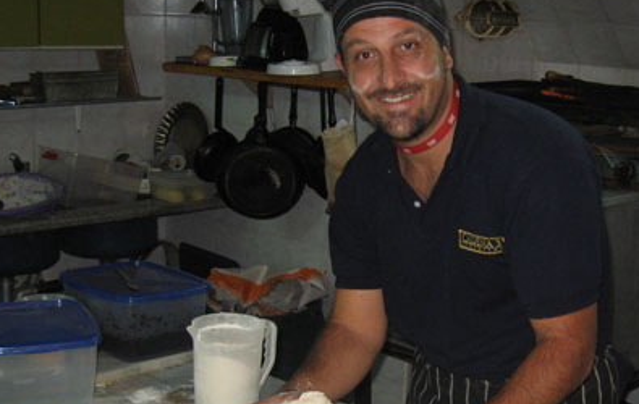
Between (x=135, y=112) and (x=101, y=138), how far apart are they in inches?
8.4

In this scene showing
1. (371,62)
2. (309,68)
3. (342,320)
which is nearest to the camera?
(371,62)

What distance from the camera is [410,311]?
1.93 metres

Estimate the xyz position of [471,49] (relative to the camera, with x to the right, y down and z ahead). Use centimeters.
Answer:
(57, -57, 356)

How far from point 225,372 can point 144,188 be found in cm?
241

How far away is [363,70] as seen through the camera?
169 centimetres

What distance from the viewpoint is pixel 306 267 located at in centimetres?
412

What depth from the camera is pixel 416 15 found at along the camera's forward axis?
167cm

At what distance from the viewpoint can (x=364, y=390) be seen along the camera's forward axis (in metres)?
3.39

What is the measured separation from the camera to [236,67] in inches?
151

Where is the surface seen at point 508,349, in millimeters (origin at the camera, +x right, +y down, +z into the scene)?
(367, 287, 1834)

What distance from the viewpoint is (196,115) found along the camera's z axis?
457 centimetres

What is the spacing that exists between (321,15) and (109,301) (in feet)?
5.58

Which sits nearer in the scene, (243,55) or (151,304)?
(151,304)

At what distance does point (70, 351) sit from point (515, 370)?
33.4 inches

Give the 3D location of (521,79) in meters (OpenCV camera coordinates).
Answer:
(0.76, -0.46, 3.58)

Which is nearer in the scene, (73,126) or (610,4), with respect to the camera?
(610,4)

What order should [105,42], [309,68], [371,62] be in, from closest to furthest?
[371,62] → [309,68] → [105,42]

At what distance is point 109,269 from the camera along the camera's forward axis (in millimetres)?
2391

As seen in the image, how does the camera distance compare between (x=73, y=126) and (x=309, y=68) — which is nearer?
(x=309, y=68)

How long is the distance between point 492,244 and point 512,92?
158 cm

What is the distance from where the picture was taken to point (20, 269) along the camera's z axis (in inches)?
153

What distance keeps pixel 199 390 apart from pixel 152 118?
3.05 m
